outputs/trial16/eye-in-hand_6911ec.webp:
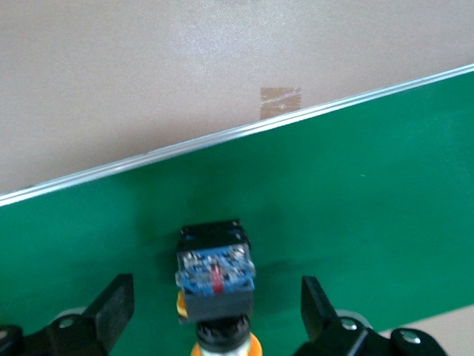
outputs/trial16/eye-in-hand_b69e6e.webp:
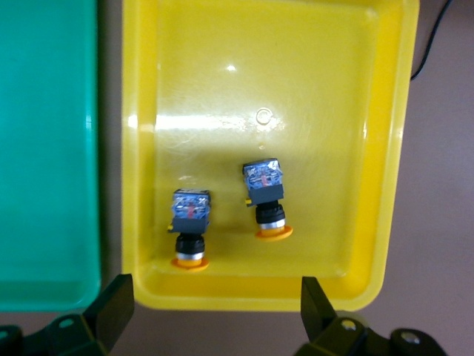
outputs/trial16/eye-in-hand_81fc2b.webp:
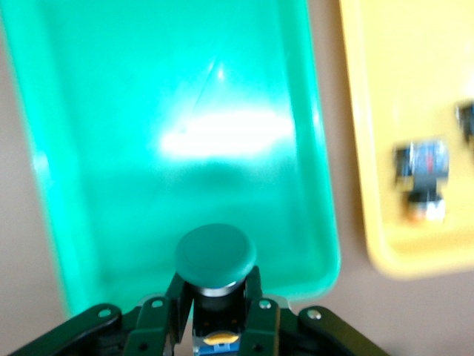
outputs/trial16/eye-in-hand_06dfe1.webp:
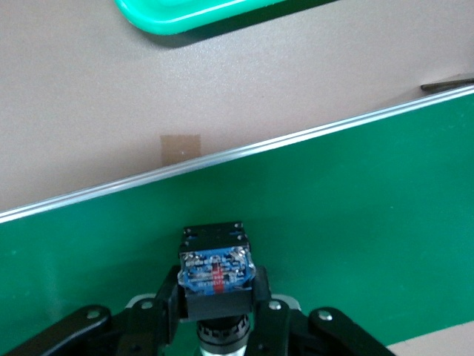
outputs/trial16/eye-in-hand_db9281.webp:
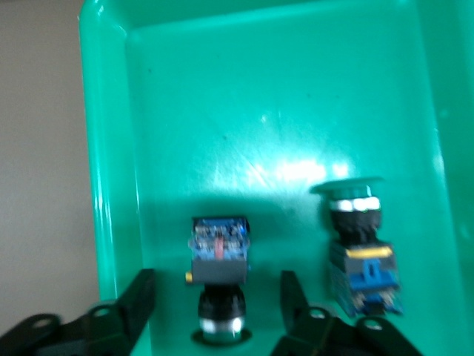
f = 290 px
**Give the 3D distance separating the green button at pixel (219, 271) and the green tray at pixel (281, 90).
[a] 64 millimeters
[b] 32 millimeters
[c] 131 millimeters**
[c] 131 millimeters

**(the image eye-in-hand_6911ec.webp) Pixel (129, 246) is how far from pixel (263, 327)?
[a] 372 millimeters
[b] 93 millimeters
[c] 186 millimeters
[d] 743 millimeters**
[b] 93 millimeters

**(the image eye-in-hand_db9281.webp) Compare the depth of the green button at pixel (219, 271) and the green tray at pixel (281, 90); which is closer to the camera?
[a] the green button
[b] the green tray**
[a] the green button

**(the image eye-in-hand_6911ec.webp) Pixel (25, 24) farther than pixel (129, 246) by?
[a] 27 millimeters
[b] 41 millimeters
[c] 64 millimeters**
[a] 27 millimeters

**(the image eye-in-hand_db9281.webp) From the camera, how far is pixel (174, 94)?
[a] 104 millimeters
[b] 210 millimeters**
[b] 210 millimeters

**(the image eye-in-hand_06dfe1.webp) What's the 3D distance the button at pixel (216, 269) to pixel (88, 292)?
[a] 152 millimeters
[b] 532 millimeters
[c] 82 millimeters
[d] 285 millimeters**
[c] 82 millimeters

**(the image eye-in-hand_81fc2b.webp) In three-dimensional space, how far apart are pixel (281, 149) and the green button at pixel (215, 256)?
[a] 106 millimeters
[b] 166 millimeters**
[b] 166 millimeters

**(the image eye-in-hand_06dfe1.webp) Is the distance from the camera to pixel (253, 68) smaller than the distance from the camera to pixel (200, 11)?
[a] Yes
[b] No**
[b] No

